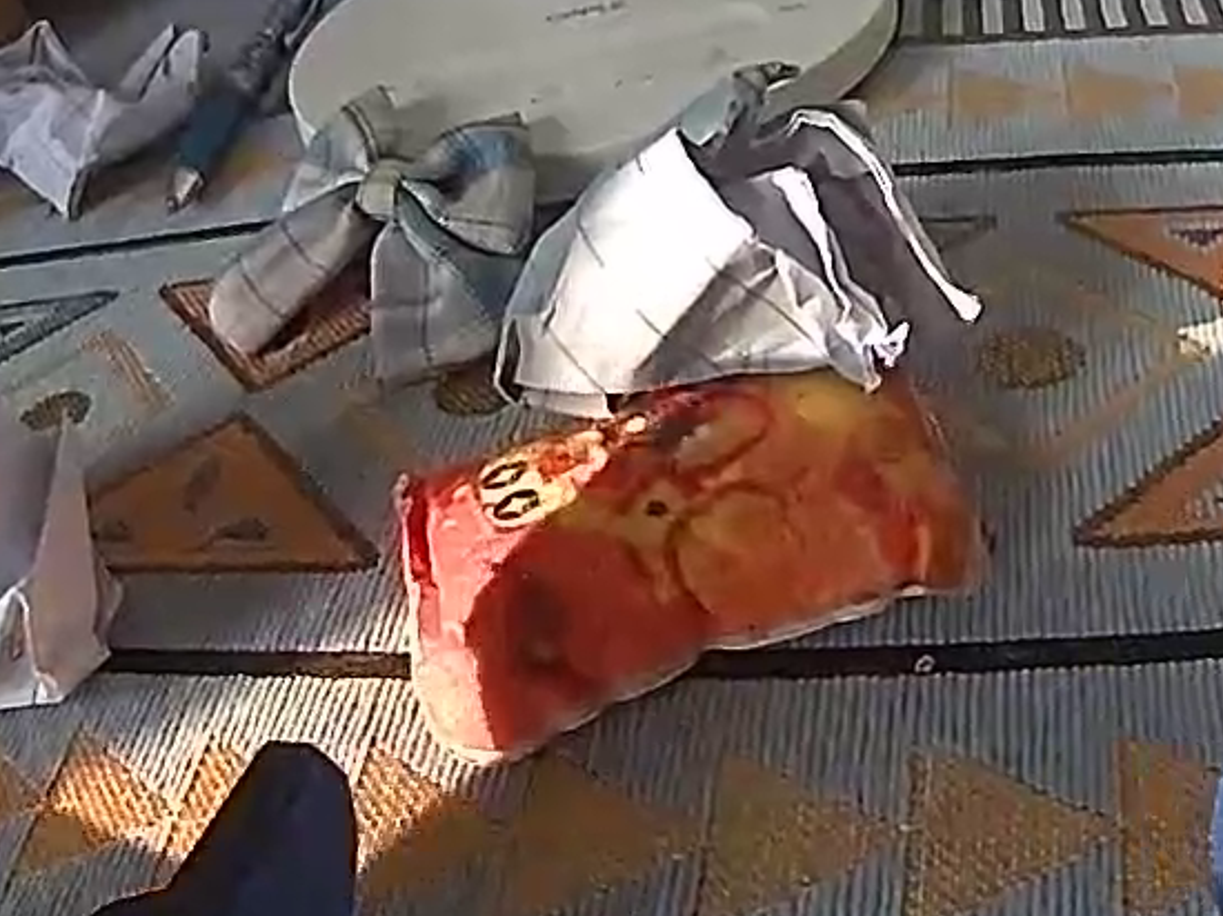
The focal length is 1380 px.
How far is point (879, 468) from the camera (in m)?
0.193
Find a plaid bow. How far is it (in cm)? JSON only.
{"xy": [443, 214], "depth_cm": 26.4}
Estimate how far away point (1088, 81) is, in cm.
30.8
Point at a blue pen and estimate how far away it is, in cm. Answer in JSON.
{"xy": [232, 83], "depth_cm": 35.3}
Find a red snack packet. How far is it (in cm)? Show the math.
Pixel: (728, 514)
Endpoints: (413, 634), (944, 450)
Size in pixels = √((944 − 413)² + (634 − 450)²) = 562 px
Actual size ≈ 8.0 cm
Depth = focal length × actual size ÷ size in pixels = 1380 × 8.0 ÷ 562 = 19.6 cm
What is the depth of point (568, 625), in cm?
18.4
